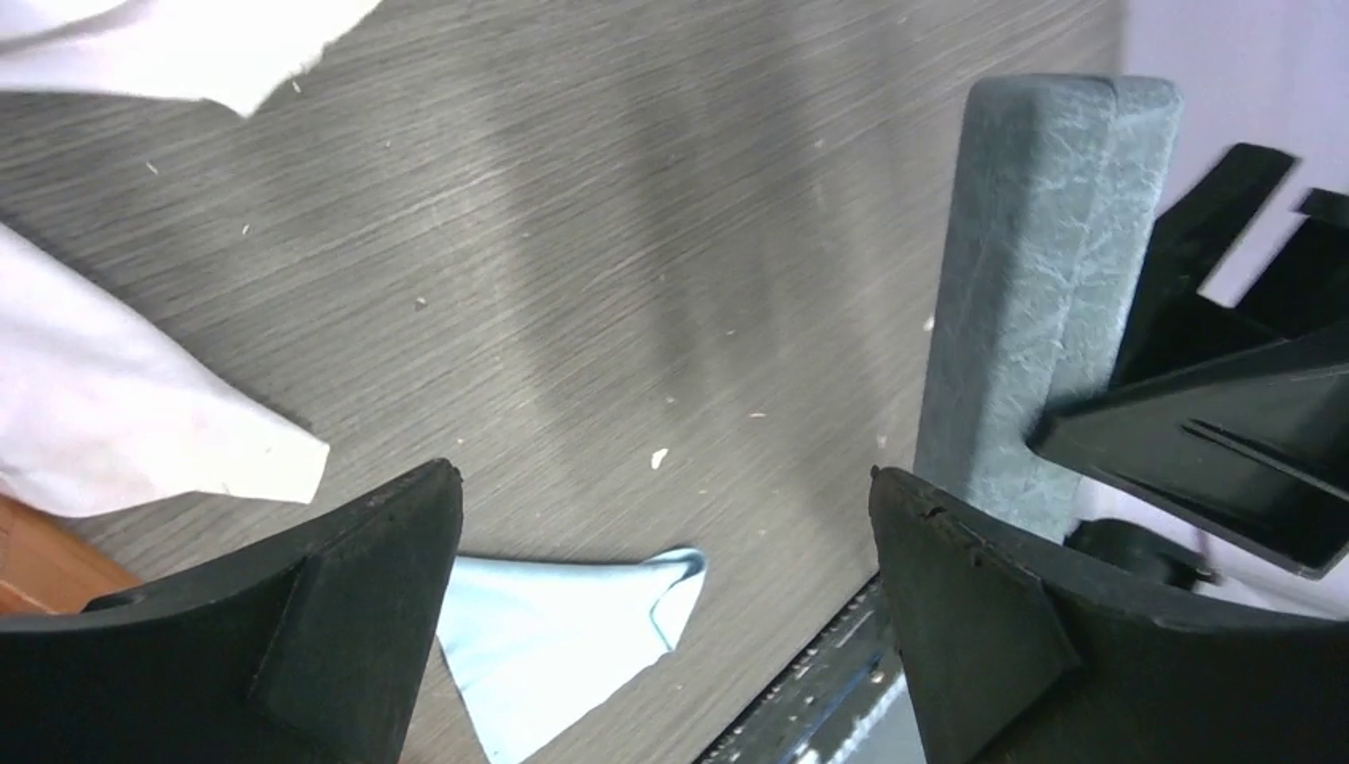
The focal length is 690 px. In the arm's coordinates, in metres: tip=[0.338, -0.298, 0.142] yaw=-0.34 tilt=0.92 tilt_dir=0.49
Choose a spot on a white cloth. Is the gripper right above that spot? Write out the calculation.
White cloth: at (128, 430)
Going straight down, the gripper lands at: (434, 375)
Gap right in the image ~ -0.086 m
Gap up in the image ~ -0.001 m
Image right, in the arm's axes = (cos(yaw), sin(yaw)) = (cos(-0.34), sin(-0.34)) = (0.943, -0.333)
Image up, in the arm's axes = (-sin(yaw), cos(yaw)) = (0.333, 0.943)
Move = gap right * image right + gap up * image up = -0.086 * (0.943, -0.333) + (-0.001) * (0.333, 0.943) = (-0.081, 0.028) m
New position = tip + move = (0.338, -0.298) + (-0.081, 0.028) = (0.257, -0.270) m
Length of the move = sqrt((-0.081)**2 + 0.028**2) = 0.086 m
Lined up (within 0.02 m)? 0.086 >= 0.02, so no
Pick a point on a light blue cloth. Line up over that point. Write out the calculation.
Light blue cloth: at (549, 629)
Going straight down, the gripper lands at: (434, 375)
Gap right in the image ~ 0.040 m
Gap up in the image ~ -0.117 m
Image right, in the arm's axes = (cos(yaw), sin(yaw)) = (cos(-0.34), sin(-0.34)) = (0.943, -0.333)
Image up, in the arm's axes = (-sin(yaw), cos(yaw)) = (0.333, 0.943)
Move = gap right * image right + gap up * image up = 0.040 * (0.943, -0.333) + (-0.117) * (0.333, 0.943) = (-0.001, -0.124) m
New position = tip + move = (0.338, -0.298) + (-0.001, -0.124) = (0.337, -0.422) m
Length of the move = sqrt((-0.001)**2 + (-0.124)**2) = 0.124 m
Lined up before the move (within 0.02 m)? 0.124 >= 0.02, so no
